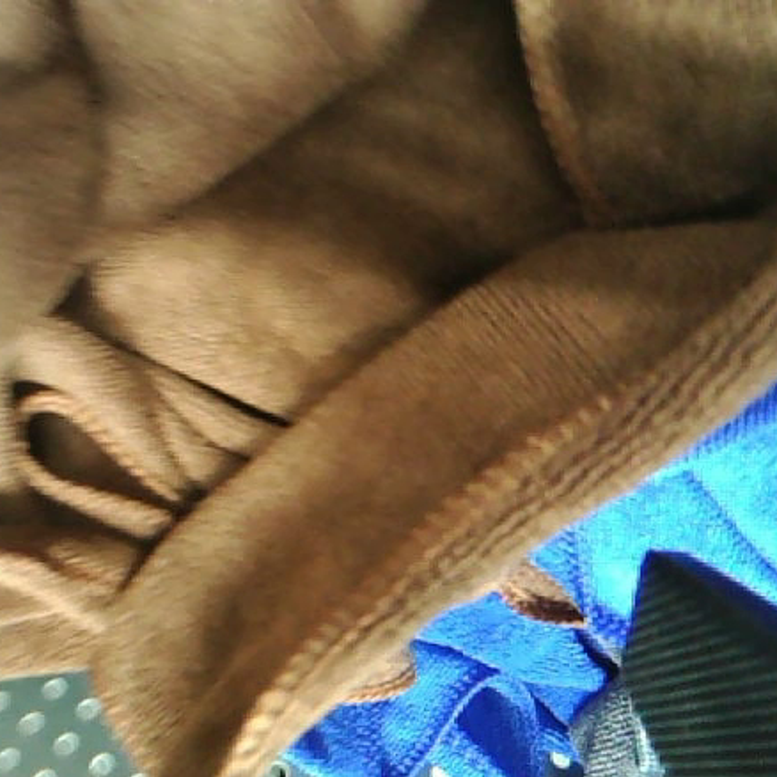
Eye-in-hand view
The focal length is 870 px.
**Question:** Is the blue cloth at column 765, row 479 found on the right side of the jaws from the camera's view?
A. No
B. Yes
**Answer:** B. Yes

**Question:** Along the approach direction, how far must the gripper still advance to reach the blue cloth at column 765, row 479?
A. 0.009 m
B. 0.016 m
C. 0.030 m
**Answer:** C. 0.030 m

